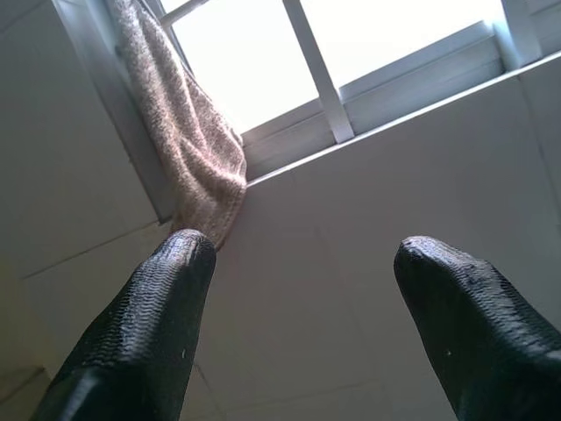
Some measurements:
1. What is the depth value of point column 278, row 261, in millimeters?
353 mm
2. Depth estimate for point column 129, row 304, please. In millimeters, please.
64 mm
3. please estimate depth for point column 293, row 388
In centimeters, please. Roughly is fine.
38 cm
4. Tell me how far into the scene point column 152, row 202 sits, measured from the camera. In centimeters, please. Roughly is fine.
37 cm
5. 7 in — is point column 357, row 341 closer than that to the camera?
No
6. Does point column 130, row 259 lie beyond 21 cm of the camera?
Yes
